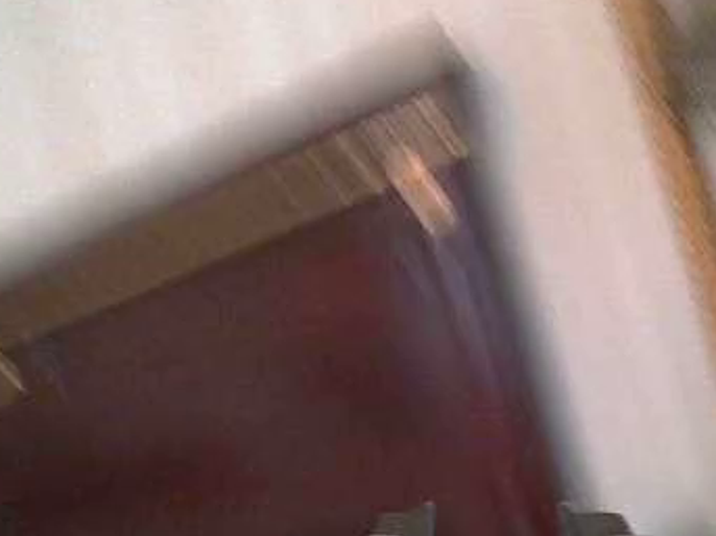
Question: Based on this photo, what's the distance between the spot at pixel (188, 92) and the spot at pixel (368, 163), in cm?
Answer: 35.8 cm.

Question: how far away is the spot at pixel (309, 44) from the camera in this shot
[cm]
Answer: 105.2 cm.

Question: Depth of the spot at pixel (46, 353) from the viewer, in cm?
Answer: 109.9 cm.

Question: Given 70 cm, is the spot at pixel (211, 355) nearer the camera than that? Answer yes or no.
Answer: No.

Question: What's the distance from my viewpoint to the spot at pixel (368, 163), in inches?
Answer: 34.8 in.

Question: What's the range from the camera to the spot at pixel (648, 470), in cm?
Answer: 89.6 cm.

